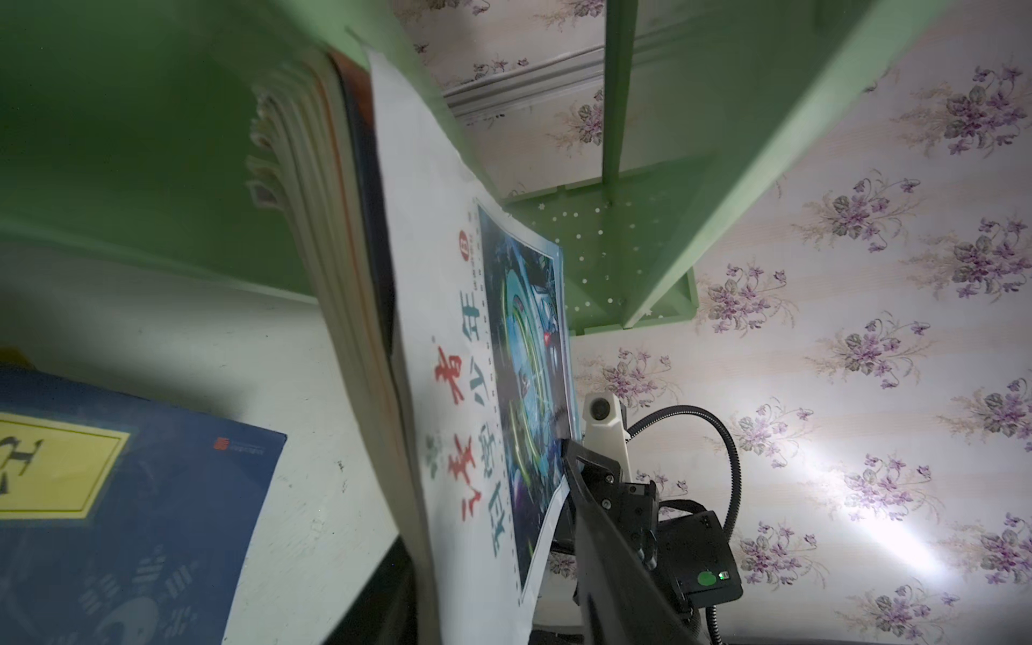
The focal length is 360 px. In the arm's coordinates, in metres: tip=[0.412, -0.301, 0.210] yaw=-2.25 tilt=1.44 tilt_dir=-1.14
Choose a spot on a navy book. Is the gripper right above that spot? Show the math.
Navy book: pixel (134, 482)
Going straight down, the gripper lands at: (479, 529)
Error right in the image ~ 0.008 m (measured parallel to the ground, though from here the point appears left of the landing spot)
Error up in the image ~ 0.025 m
Image right, in the arm's axes = (cos(yaw), sin(yaw)) = (cos(-2.25), sin(-2.25)) = (-0.628, -0.778)
Image up, in the arm's axes = (-sin(yaw), cos(yaw)) = (0.778, -0.628)
Move = error right * image right + error up * image up = 0.008 * (-0.628, -0.778) + 0.025 * (0.778, -0.628) = (0.014, -0.022) m
Goal = tip + move = (0.412, -0.301) + (0.014, -0.022) = (0.426, -0.323) m
Distance to move = sqrt(0.014**2 + (-0.022)**2) = 0.026 m
Lined up (within 0.02 m)? 0.026 >= 0.02, so no
